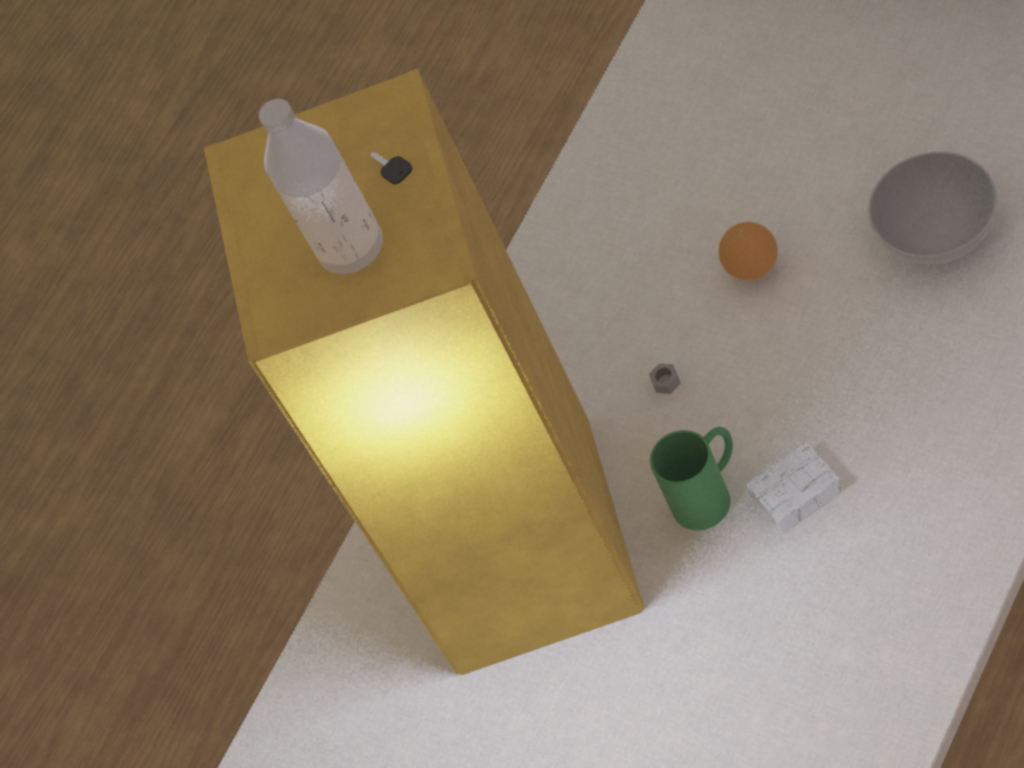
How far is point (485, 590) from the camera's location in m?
3.002

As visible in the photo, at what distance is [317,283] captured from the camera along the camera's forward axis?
8.560ft

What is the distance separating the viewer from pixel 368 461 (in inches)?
108.36

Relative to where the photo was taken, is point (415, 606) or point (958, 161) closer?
point (415, 606)

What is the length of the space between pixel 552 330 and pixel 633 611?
42.5cm

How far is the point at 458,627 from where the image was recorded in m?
3.052

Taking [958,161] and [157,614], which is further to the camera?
[157,614]

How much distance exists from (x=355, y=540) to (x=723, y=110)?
73.9 cm

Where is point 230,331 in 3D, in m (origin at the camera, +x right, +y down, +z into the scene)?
(-0.456, -0.085, 4.364)

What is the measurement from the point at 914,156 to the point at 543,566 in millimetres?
722

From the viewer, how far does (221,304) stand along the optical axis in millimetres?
4399

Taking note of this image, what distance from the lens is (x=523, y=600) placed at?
3.037 metres

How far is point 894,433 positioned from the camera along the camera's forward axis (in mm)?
3151

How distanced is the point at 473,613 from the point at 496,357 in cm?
47.2

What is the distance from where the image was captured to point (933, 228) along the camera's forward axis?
3283 millimetres

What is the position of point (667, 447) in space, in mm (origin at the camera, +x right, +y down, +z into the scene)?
(180, 73, 3118)

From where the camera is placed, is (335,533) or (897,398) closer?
(897,398)
